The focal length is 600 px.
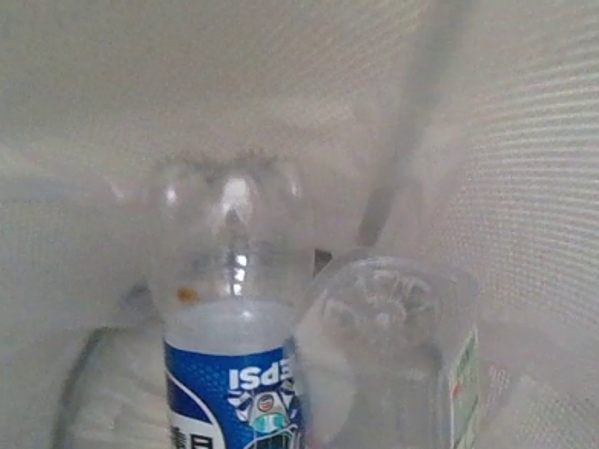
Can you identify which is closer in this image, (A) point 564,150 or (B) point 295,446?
(A) point 564,150

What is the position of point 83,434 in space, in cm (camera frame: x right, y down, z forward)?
(-11.7, 11.3, 31.4)

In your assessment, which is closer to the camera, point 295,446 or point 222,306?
point 222,306

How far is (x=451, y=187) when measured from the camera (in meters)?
0.202

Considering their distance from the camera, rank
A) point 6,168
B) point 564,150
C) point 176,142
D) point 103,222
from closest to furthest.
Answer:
point 564,150
point 6,168
point 176,142
point 103,222

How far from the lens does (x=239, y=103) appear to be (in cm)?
18.8

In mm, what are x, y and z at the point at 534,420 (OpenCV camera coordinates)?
(88, 74, 220)

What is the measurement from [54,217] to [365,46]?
0.389ft

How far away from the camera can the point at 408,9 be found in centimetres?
15.2

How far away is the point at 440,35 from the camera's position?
0.157m

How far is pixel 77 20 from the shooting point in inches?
5.78

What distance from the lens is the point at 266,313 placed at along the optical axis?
0.688ft

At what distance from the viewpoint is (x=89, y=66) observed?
0.528 feet

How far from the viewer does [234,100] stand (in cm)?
18.6

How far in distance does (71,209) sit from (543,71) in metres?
0.154

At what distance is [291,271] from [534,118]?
96mm

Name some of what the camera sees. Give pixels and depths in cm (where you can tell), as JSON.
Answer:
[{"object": "green-label bottle", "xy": [410, 416]}, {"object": "Pepsi bottle", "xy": [236, 437], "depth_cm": 21.3}]

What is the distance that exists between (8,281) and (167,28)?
109mm
